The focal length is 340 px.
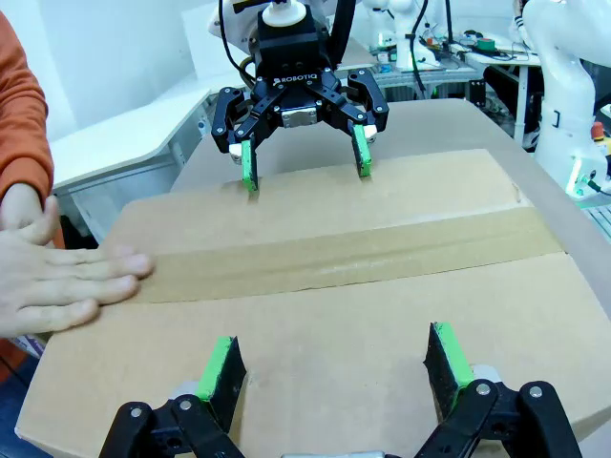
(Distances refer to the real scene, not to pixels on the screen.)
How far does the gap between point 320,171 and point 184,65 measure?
2.841 m

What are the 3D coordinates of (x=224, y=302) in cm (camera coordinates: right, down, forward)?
(-4.9, 3.2, 18.7)

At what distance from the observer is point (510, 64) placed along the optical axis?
1.322 metres

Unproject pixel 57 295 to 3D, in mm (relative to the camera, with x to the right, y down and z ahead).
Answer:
(-172, 33, 187)

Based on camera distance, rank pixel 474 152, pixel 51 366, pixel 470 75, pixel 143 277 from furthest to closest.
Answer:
1. pixel 470 75
2. pixel 474 152
3. pixel 143 277
4. pixel 51 366

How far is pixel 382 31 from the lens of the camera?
1968mm

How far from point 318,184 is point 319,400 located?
0.172m

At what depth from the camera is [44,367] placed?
0.525ft

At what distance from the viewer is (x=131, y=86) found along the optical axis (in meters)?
1.798

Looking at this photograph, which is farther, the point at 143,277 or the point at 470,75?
the point at 470,75

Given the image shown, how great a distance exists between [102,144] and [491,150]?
1058mm

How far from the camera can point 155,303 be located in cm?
19.4

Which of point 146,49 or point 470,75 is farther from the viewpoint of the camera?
point 146,49

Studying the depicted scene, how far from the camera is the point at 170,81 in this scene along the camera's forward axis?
227.5 centimetres

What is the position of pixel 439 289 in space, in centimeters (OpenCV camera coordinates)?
(6.6, 2.2, 17.1)

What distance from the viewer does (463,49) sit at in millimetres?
1543

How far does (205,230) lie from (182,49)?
289.4 cm

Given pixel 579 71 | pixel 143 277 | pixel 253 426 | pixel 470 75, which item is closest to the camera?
pixel 253 426

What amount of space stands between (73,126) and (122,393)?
5.926 feet

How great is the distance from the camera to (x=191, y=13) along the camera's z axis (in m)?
1.592

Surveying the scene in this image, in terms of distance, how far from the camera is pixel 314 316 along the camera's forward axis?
170 millimetres

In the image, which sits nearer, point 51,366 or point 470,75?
point 51,366

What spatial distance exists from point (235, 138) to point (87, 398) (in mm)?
206
